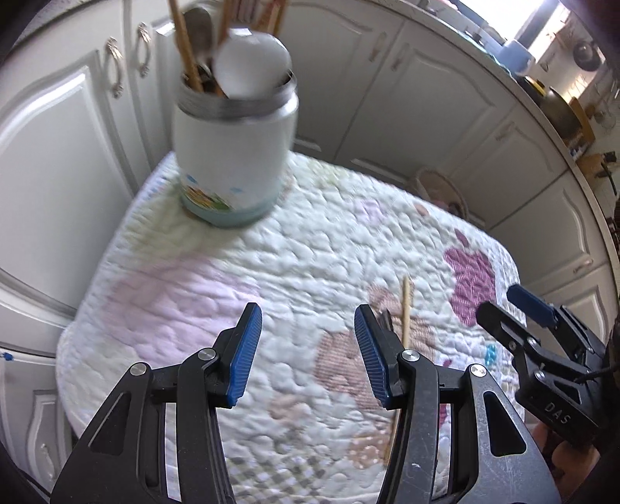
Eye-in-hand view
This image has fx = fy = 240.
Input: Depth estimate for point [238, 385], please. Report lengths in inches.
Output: 2.7
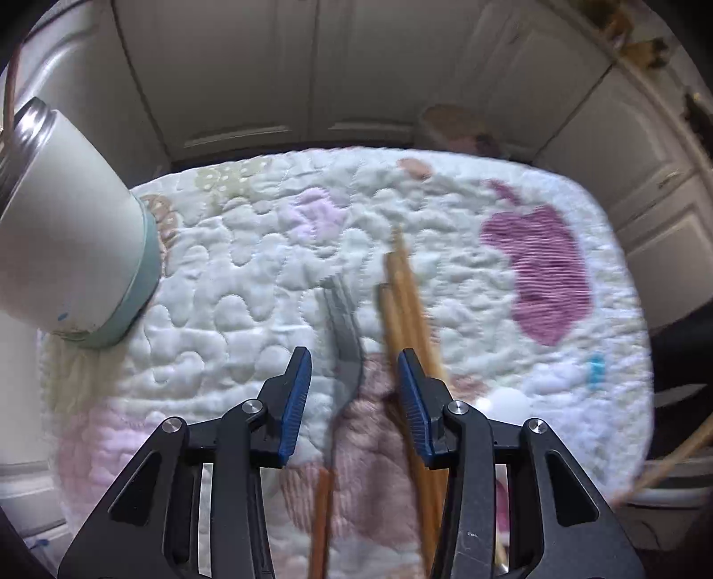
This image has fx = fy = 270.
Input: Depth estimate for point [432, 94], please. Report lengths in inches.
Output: 24.2
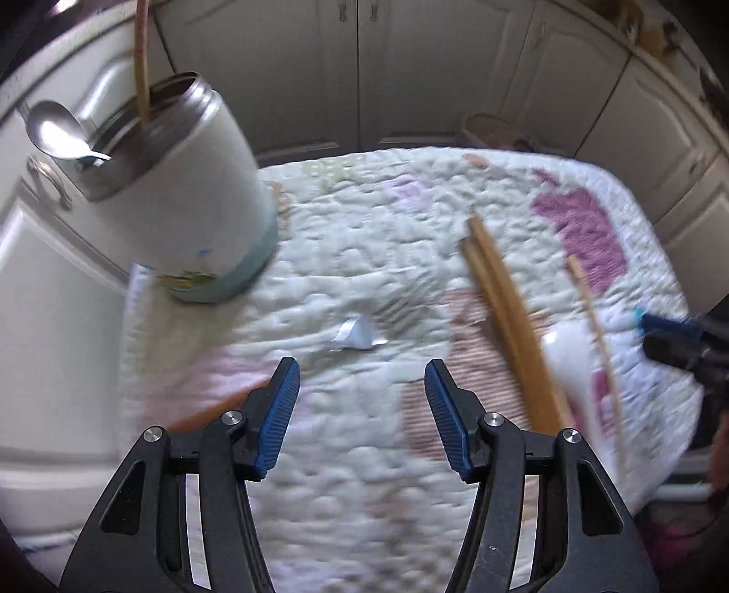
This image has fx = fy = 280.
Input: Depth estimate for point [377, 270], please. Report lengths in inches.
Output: 7.2
